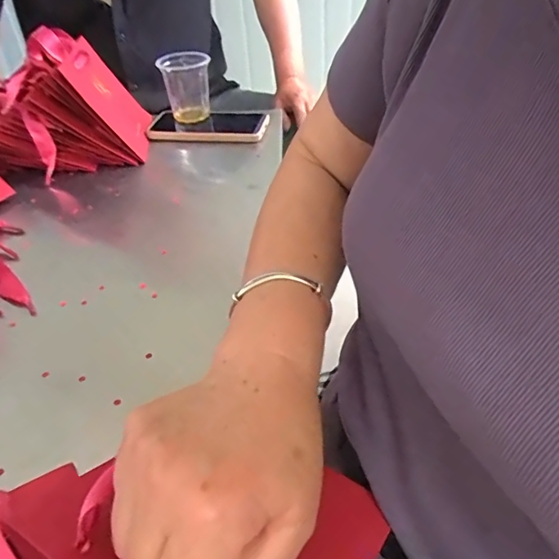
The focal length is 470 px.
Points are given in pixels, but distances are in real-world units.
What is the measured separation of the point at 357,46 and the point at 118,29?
81.7 cm

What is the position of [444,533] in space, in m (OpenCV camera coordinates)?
(0.080, 0.122, 0.224)

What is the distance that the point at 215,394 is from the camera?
212 millimetres

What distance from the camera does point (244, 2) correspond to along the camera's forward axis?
69.62 inches

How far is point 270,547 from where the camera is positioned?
0.183m

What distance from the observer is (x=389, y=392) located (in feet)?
0.815

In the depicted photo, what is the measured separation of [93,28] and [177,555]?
1.025 m

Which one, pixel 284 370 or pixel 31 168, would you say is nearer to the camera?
pixel 284 370

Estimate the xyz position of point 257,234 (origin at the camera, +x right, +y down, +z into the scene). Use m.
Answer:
(-0.016, -0.032, 0.326)

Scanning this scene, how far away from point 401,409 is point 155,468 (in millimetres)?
129

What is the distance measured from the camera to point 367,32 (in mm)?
300

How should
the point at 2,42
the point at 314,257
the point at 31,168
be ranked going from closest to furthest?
1. the point at 314,257
2. the point at 31,168
3. the point at 2,42

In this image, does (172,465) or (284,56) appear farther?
(284,56)

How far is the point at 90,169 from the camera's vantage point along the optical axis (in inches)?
23.88

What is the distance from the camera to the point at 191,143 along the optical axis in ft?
2.145

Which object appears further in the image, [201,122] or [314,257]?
[201,122]

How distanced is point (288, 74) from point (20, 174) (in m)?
0.633

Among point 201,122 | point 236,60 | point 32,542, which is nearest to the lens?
point 32,542

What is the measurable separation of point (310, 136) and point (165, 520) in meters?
0.260

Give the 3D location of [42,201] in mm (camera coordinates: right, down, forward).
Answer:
(-277, -91, 544)

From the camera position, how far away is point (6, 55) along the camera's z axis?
102.4 centimetres

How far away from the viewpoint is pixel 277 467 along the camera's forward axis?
18.4cm

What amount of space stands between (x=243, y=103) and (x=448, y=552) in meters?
1.124
